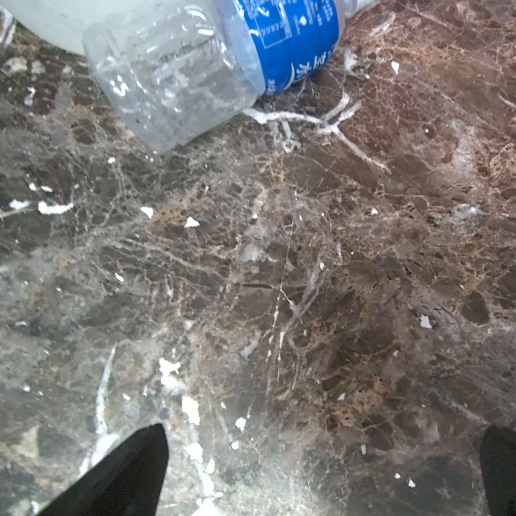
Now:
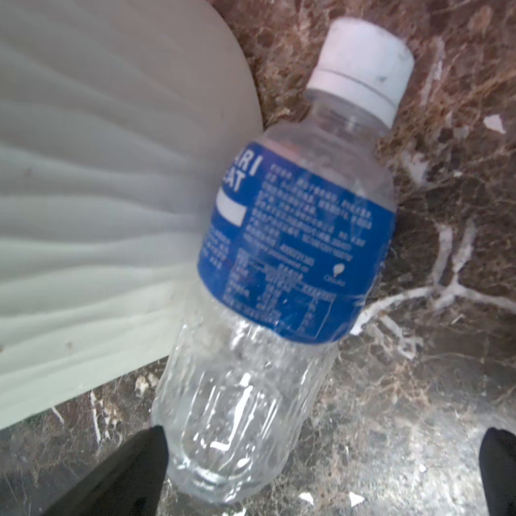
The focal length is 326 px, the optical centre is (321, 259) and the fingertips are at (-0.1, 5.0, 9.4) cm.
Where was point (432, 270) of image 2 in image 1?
[327, 113]
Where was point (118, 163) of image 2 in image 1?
out of view
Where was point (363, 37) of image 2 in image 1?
out of view
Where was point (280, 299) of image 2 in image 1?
[265, 4]
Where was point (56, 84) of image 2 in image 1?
out of view
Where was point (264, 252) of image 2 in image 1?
out of view
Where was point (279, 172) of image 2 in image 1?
out of view
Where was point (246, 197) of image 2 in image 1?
out of view
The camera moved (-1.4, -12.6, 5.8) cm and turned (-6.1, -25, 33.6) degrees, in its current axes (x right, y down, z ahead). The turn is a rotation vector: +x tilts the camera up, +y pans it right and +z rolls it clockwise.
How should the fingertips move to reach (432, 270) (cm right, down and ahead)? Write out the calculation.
Same point in image 1: (327, 113)
Lens distortion: small
Corrected for the turn = (327, 113) rotated by (6.1, 25, -33.6) degrees = (369, 43)
Parallax in y = 43 − 270 = -227 px
Pixels from centre = 43 − 259 = -216 px
Depth = (focal length × move down − pixels from centre × move ahead) / parallax = (326 × (-12.6) − (-216) × 5.8) / (-227) = (-4107.6 − (-1252.8)) / (-227) = -2854.8 / (-227) = 12.6 cm
Right of the camera = (x − centre x) × depth / focal length = (432 − 321) × 12.6 / 326 = 4.3 cm
Down from the camera = (y − centre y) × depth / focal length = (270 − 259) × 12.6 / 326 = 0.4 cm
From the fingertips = (right, down, depth) − fingertips = (4.3, 0.4, 12.6) − (-0.1, 5.0, 9.4) = (4.4, -4.6, 3.2) cm
Would closing now pinch that exact spot? no
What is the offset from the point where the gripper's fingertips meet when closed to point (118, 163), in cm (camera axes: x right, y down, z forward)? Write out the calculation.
Same point in image 1: out of view, so can't triangulate
Depth ≈ 9.8 cm
Right of the camera ≈ -6.2 cm
Down from the camera ≈ -2.7 cm
From the fingertips = (right, down, depth) − fingertips = (-6.2, -2.7, 9.8) − (-0.1, 5.0, 9.4) = (-6.1, -7.7, 0.4) cm
Would closing now pinch that exact spot? no
